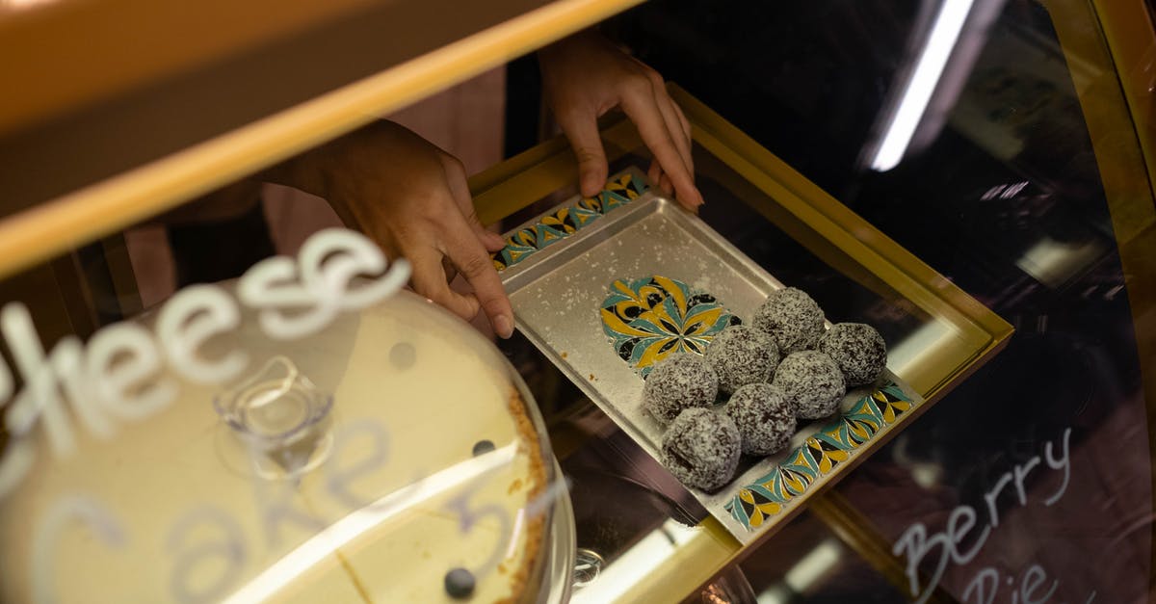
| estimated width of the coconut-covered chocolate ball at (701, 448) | 46mm |
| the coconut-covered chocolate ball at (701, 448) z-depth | 847mm |
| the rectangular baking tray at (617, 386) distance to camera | 894mm |
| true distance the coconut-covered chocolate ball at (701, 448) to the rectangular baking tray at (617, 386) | 73mm |
